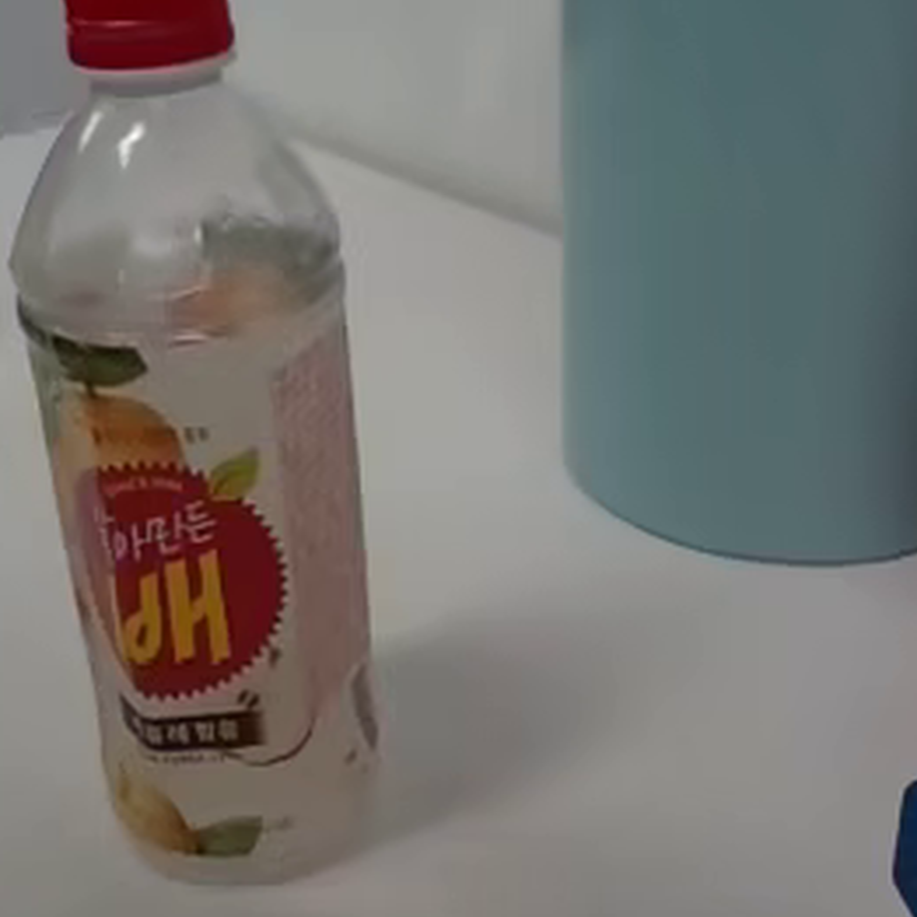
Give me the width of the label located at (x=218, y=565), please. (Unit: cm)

6.2 cm

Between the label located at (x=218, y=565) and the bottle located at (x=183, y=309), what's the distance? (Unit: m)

That's roughly 0.056 m.

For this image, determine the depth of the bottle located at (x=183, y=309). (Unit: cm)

Approximately 25.8 cm.

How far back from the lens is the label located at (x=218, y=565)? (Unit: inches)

Looks like 11.2 in.

